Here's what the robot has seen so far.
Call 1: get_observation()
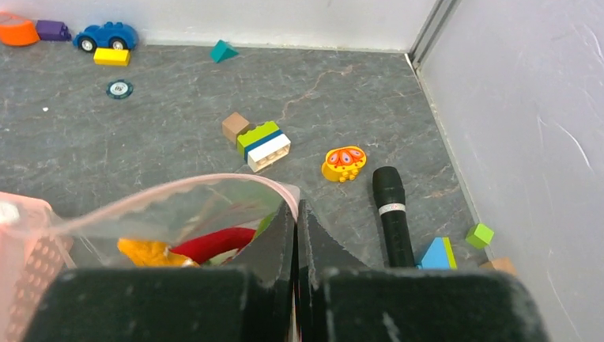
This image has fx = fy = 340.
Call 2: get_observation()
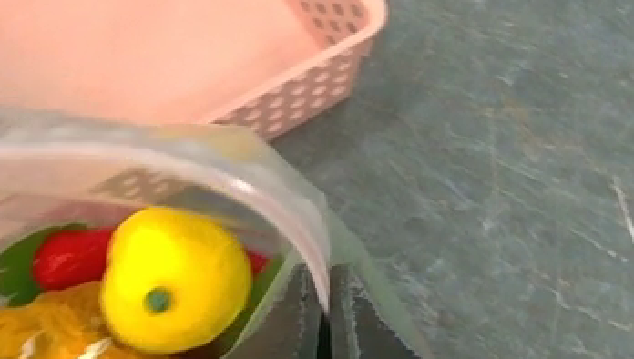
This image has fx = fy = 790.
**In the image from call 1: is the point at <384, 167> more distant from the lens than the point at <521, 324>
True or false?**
true

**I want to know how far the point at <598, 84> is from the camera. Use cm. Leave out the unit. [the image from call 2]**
50.9

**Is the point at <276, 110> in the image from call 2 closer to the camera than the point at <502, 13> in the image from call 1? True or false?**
true

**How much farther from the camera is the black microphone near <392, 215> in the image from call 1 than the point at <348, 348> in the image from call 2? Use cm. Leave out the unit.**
37.1

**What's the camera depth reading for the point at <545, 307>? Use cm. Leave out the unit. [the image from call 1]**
45.0

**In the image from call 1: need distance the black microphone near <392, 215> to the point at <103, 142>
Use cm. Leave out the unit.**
42.7

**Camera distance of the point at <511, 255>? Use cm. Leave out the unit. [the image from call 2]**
46.0

